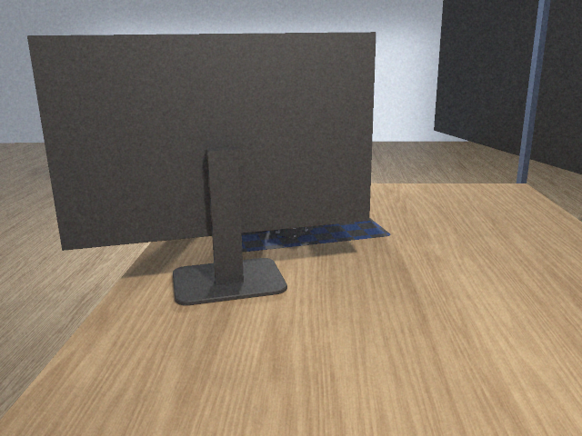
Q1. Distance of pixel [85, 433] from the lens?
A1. 66.8cm

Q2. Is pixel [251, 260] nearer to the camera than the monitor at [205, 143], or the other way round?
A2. the monitor at [205, 143]

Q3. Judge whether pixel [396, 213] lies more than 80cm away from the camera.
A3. yes

